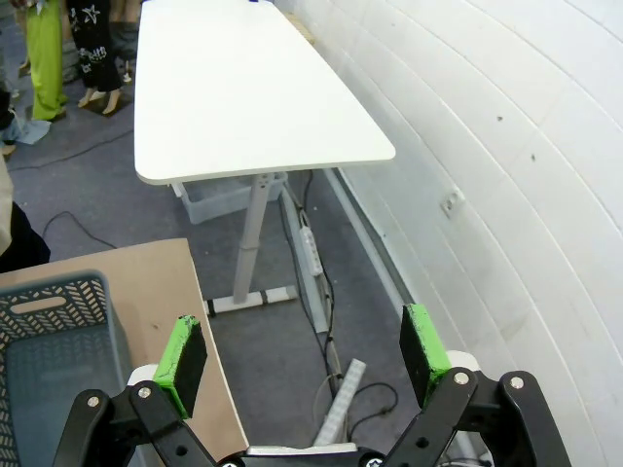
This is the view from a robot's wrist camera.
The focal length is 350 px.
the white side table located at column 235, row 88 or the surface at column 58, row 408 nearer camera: surface at column 58, row 408
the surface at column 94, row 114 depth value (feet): 6.5
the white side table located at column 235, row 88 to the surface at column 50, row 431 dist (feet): 2.8
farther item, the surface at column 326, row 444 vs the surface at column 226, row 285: surface at column 226, row 285
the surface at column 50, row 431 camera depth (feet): 1.1
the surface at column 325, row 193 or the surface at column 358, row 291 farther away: surface at column 325, row 193
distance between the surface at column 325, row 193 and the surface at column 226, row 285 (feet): 2.6
